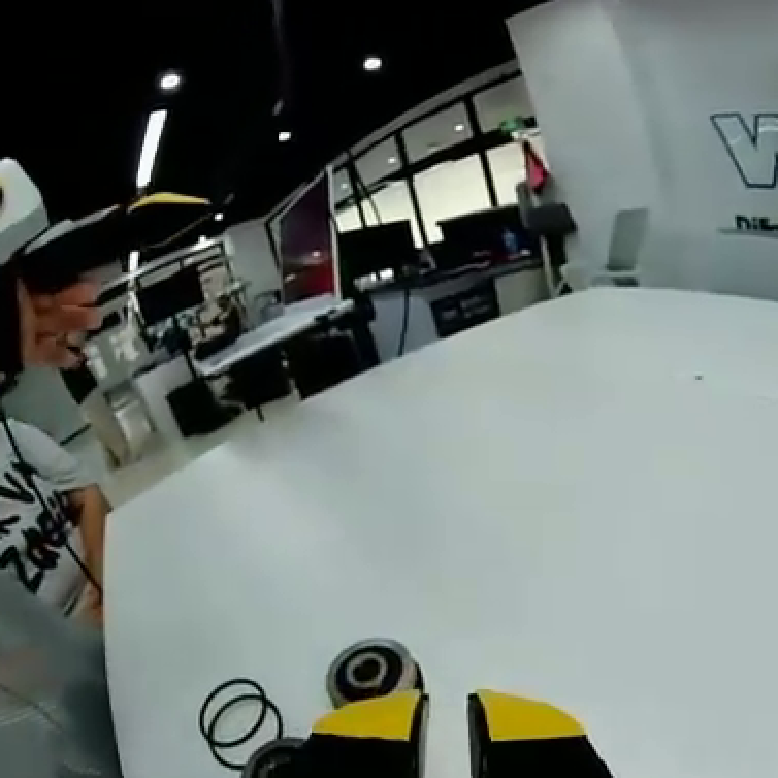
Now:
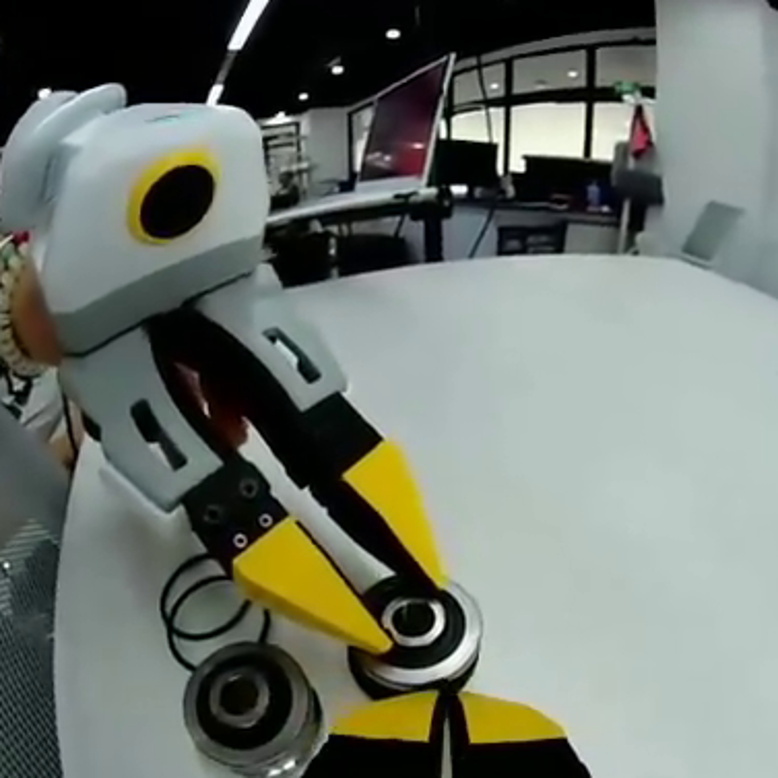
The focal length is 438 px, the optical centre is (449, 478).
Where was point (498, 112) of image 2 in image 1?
[402, 185]
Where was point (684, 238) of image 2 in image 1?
[605, 255]
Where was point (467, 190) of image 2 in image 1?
[393, 273]
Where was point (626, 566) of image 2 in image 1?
[550, 614]
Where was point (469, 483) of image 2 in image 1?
[415, 579]
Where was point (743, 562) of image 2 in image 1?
[663, 578]
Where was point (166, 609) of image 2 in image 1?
[205, 728]
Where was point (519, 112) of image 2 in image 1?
[421, 179]
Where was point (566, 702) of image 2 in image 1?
hidden
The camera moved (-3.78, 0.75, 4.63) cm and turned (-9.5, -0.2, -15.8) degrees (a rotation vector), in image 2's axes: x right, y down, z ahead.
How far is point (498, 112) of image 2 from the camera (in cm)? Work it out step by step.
Match in image 1: (402, 185)
Lens distortion: too large to triangulate
Depth by eye ~ 305.1 cm
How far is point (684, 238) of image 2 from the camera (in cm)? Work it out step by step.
Match in image 1: (605, 255)
Lens distortion: too large to triangulate
Depth by eye ~ 183.5 cm
